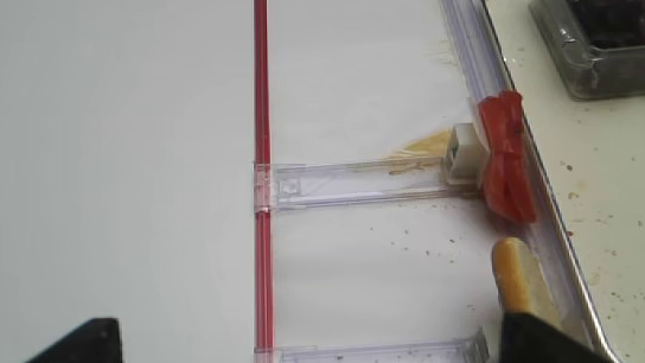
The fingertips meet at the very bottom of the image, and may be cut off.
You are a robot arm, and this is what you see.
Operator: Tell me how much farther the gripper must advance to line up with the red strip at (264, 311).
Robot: 21.1 cm
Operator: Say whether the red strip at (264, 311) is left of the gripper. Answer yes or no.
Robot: Yes
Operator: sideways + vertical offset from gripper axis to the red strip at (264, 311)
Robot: 2.5 cm left; 11.2 cm down
